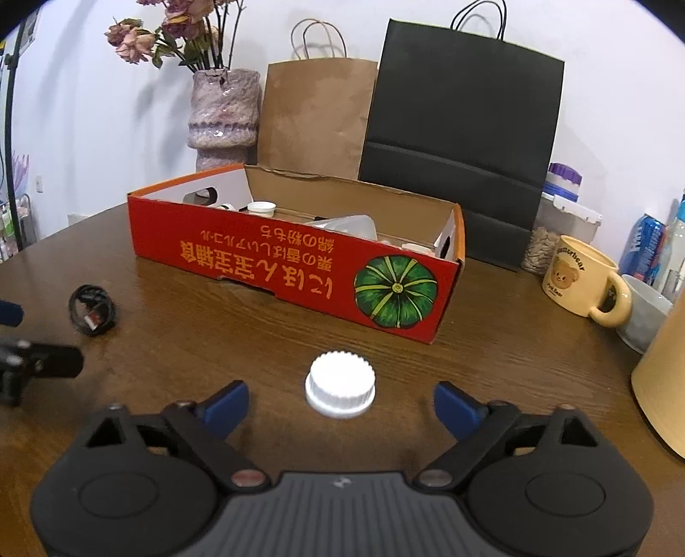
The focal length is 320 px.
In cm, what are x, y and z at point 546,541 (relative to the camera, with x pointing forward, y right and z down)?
(3.3, 3.3, 3.7)

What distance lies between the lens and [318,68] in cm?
41.1

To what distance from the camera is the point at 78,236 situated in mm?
345

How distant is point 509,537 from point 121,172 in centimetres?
105.7

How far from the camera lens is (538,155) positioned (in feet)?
1.08

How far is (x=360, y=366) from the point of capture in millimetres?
186

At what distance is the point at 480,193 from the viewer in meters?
0.39

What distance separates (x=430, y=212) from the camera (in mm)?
402

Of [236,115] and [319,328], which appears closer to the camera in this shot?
[319,328]

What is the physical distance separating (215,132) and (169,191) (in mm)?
207

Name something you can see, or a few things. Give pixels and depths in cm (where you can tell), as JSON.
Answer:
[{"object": "box", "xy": [296, 274], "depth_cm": 24.5}, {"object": "black bag", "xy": [463, 142], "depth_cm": 36.2}, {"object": "cable", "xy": [92, 315]}, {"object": "white ribbed bottle cap", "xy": [341, 389], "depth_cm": 17.0}, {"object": "yellow bear mug", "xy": [578, 279], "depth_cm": 31.3}, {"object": "grey bowl", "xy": [647, 317]}]

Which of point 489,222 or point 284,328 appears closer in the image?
point 284,328

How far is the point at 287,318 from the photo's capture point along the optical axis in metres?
0.24

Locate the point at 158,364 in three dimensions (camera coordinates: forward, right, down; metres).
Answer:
(0.182, -0.122, 0.036)

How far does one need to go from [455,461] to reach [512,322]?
0.887 feet

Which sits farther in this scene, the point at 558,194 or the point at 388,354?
the point at 558,194

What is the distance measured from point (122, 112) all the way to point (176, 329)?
862mm

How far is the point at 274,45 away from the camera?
1.465 feet
